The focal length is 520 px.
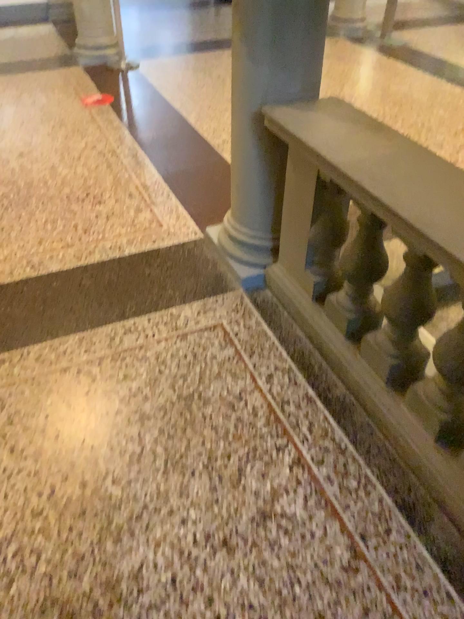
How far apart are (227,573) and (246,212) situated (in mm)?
1584

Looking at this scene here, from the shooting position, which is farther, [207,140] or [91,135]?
[91,135]

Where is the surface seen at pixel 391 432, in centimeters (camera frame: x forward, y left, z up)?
(187, -58, -47)

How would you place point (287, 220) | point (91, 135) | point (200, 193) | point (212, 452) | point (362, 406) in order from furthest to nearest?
point (91, 135)
point (200, 193)
point (287, 220)
point (362, 406)
point (212, 452)

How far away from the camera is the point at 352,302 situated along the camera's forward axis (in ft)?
6.66

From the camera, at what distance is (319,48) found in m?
2.14

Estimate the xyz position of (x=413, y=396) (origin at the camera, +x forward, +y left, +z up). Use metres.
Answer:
(1.76, -0.62, -0.32)

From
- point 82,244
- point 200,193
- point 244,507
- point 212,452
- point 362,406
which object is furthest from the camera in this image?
point 200,193

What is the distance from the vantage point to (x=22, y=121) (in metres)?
4.50

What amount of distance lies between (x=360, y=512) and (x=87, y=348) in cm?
131

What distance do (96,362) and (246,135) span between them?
1185 millimetres

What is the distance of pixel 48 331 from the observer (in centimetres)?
237

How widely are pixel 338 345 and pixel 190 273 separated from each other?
37.1 inches

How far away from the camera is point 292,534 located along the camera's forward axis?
5.43ft

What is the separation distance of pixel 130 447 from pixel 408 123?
3865mm

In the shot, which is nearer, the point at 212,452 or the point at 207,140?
the point at 212,452

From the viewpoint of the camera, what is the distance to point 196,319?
2.43 meters

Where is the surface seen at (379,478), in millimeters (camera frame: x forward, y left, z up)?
(1810, -521, -617)

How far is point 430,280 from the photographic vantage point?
1.65m

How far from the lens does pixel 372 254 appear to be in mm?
1978

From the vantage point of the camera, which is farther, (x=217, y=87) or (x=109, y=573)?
(x=217, y=87)

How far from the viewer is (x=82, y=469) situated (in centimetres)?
183

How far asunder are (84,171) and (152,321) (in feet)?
5.79
